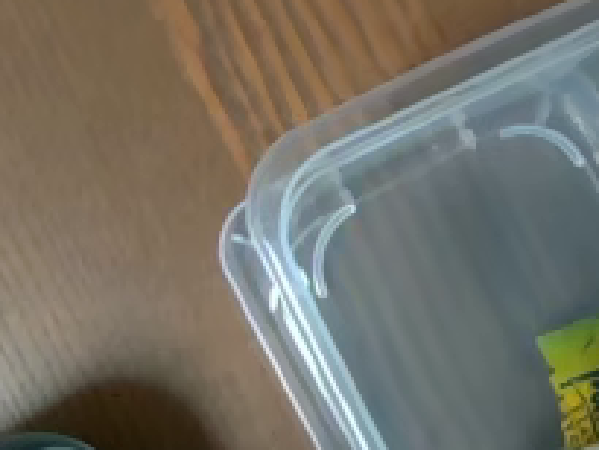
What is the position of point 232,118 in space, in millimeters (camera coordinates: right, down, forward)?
(-20, -34, 318)

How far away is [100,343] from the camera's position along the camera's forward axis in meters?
0.308

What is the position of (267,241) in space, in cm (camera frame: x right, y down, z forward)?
(-0.9, 0.5, 30.8)

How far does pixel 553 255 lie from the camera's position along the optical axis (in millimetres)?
324

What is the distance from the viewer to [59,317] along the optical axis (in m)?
0.308

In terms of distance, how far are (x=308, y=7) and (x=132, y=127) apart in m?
0.070

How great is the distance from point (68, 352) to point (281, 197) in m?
0.081

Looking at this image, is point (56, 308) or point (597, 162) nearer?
point (56, 308)

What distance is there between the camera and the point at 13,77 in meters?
0.313

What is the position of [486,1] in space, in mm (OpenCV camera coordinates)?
(66, -79, 331)

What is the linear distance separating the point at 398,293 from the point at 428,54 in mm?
83

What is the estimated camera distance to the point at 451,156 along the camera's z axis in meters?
0.322

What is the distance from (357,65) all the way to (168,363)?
11.6cm

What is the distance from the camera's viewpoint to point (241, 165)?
1.042 feet

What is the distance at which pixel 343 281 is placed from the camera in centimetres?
31.6

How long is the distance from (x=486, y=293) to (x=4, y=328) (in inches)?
6.04

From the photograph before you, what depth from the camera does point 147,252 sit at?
0.312 m

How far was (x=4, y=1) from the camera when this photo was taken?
0.314 m

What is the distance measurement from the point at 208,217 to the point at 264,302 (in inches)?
1.28
